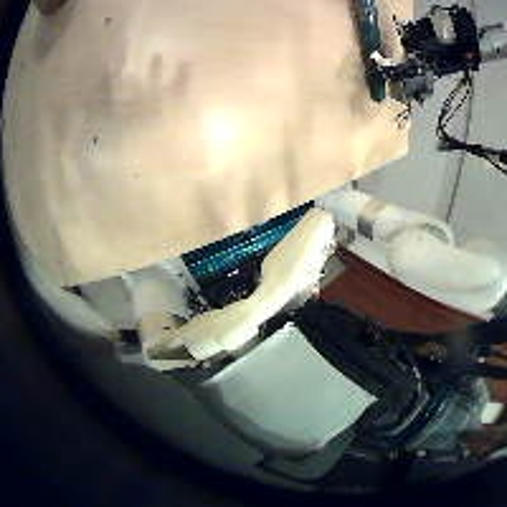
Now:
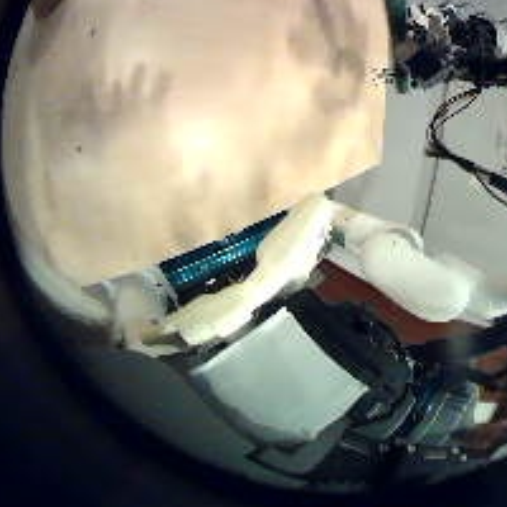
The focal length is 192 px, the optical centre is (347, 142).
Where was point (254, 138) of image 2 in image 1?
[279, 127]
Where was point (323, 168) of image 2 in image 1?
[348, 159]
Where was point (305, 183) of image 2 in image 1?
[331, 174]
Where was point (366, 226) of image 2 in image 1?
[391, 220]
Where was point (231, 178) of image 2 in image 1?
[256, 169]
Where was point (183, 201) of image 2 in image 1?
[207, 193]
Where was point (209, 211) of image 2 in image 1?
[233, 203]
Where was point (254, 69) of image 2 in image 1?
[276, 57]
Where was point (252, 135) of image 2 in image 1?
[276, 125]
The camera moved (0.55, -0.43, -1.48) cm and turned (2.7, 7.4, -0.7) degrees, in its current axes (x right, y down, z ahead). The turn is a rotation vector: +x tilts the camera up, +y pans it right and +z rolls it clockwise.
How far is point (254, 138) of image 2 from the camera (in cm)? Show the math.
In image 1: (279, 127)
Lens distortion: too large to triangulate
Estimated depth ≈ 30.7 cm
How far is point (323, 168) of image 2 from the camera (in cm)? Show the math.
In image 1: (348, 159)
Lens distortion: small
With the camera's turn undone = (348, 159) rotated by (-2.7, -7.4, 0.7) degrees = (323, 168)
Parallax in x = 323 - 323 = 0 px, too small to triangulate
Estimated depth ≈ 47.0 cm
